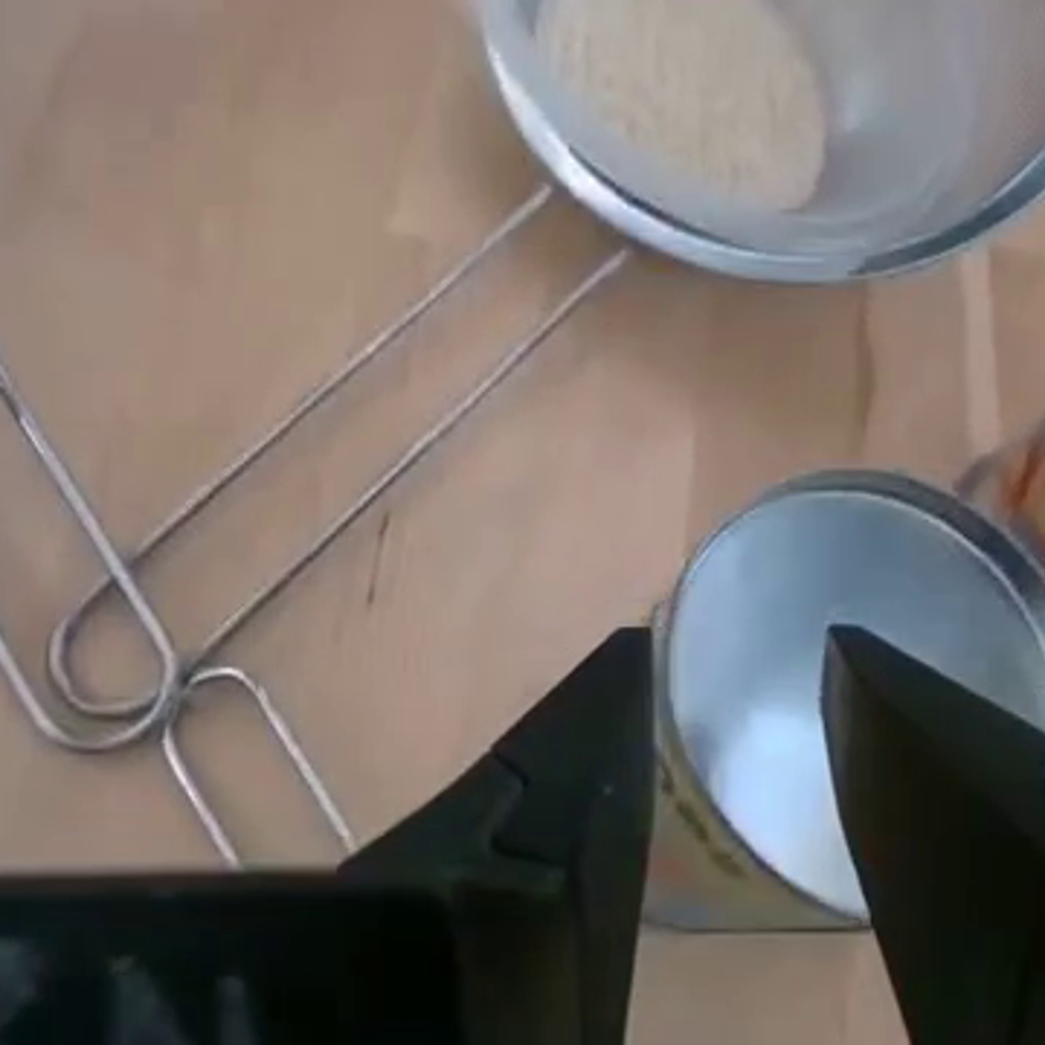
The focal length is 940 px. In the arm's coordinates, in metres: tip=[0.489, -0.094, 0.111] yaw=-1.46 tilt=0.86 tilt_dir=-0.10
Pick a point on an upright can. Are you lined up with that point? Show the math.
Upright can: pixel (750, 674)
Where the gripper would land if lowered straight down: (715, 715)
Offset right in the picture ≈ 0.005 m
Offset up in the picture ≈ 0.007 m
Picture right, in the arm's axes = (cos(yaw), sin(yaw)) = (cos(-1.46), sin(-1.46)) = (0.111, -0.994)
Picture up, in the arm's axes = (-sin(yaw), cos(yaw)) = (0.994, 0.111)
Move = offset right × picture right + offset up × picture up = 0.005 × (0.111, -0.994) + 0.007 × (0.994, 0.111) = (0.008, -0.004) m
New position = tip + move = (0.489, -0.094) + (0.008, -0.004) = (0.497, -0.098) m
Length of the move = √(0.008² + (-0.004)²) = 0.009 m
Lined up (within 0.02 m)? 0.009 < 0.02, so yes
